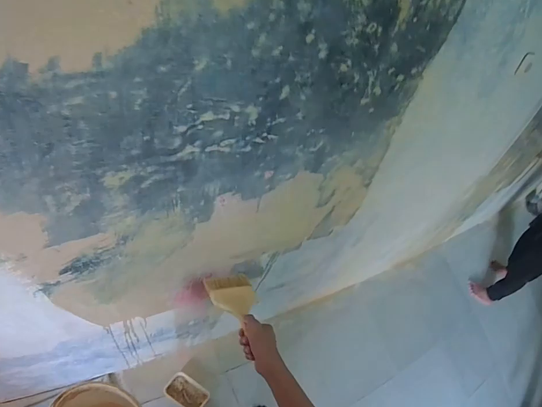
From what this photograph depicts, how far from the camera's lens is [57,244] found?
0.476 metres

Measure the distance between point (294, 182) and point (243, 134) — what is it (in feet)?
0.658

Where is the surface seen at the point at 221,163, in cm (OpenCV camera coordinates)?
(-7.1, -5.9, 52.6)

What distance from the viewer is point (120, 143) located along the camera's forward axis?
39.8 centimetres

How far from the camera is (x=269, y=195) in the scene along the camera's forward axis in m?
0.669

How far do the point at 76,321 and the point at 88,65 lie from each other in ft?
2.121

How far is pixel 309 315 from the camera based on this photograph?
5.519 feet

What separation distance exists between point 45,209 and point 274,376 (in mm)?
432

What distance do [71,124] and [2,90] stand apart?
0.091 m

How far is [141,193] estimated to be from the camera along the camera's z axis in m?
0.490

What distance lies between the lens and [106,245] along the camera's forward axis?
1.776ft

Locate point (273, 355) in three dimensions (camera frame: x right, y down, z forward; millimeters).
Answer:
(12, 251, 560)

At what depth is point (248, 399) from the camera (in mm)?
1279

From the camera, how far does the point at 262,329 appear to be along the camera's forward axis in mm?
589

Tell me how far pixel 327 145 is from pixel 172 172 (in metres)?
0.282

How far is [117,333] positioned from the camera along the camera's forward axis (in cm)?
89.3

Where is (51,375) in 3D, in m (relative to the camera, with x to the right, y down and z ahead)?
(-0.730, 0.582, 0.938)

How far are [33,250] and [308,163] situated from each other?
0.487 m
